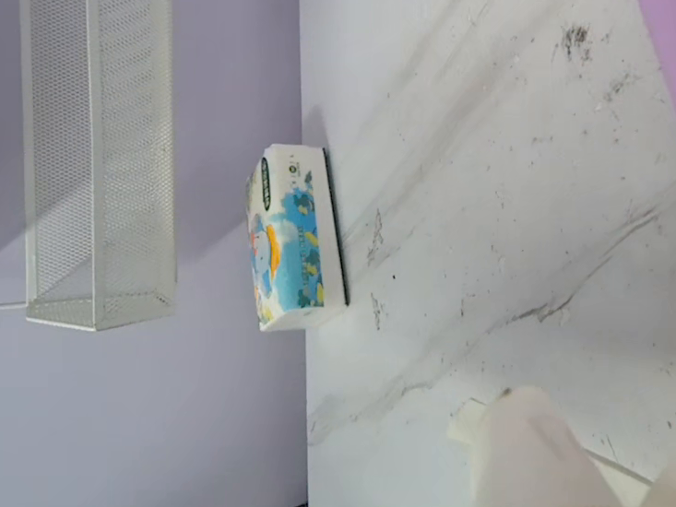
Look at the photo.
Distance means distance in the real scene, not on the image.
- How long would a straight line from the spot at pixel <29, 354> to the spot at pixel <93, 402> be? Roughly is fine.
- approx. 7 centimetres
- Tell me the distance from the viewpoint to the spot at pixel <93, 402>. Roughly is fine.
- approx. 65 centimetres
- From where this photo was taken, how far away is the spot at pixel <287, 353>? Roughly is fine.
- approx. 71 centimetres
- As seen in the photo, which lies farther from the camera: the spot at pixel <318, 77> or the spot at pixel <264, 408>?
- the spot at pixel <264, 408>
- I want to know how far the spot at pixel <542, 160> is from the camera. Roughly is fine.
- approx. 30 centimetres
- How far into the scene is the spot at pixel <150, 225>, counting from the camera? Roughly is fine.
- approx. 53 centimetres
